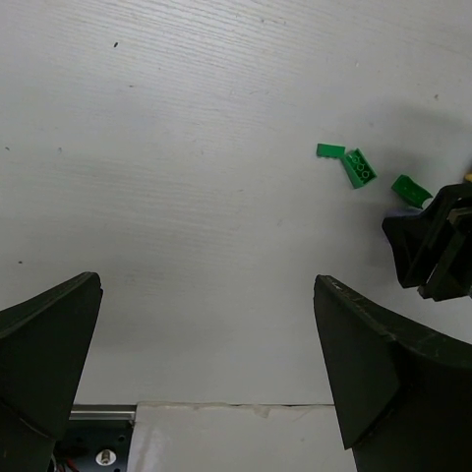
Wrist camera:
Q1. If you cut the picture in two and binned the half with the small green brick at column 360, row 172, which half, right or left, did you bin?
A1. right

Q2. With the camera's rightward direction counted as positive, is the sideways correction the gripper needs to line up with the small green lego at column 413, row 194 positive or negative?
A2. positive

